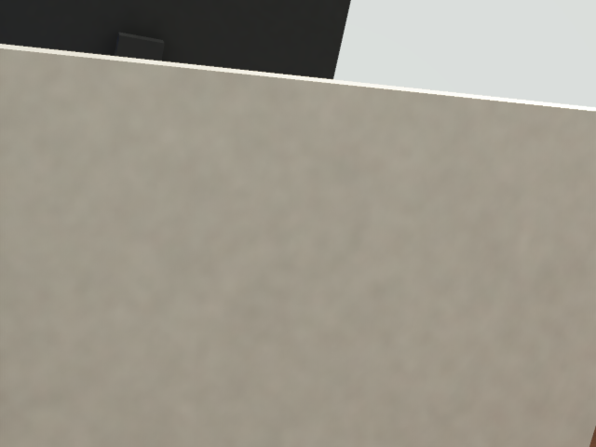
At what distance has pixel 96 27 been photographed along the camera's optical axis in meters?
1.495

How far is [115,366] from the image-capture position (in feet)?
3.874

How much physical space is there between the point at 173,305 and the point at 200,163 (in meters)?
0.145

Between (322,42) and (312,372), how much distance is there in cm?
45.3

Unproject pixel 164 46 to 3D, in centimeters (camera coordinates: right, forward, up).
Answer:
(-16.5, 151.8, 21.9)

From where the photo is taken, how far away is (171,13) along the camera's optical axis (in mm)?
1507

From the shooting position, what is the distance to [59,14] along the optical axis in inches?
58.33

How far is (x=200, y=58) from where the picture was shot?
60.27 inches

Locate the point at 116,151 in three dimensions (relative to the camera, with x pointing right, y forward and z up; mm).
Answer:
(-162, 1102, 65)

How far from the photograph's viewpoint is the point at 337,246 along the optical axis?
4.215 ft

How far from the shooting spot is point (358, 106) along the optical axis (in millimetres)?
1237

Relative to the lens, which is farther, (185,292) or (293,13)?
(293,13)

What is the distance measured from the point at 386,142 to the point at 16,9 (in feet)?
1.647

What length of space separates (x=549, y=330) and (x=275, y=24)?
51.2cm

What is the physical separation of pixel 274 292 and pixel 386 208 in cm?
15.5

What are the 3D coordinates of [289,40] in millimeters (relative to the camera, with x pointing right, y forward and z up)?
(-11, 1546, 230)

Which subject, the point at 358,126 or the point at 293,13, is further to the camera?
the point at 293,13

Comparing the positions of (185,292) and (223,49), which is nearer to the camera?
(185,292)

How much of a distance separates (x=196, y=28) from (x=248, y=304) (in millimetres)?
430

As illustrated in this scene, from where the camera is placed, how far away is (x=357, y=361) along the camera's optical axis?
1.358 meters

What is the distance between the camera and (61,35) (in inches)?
58.65
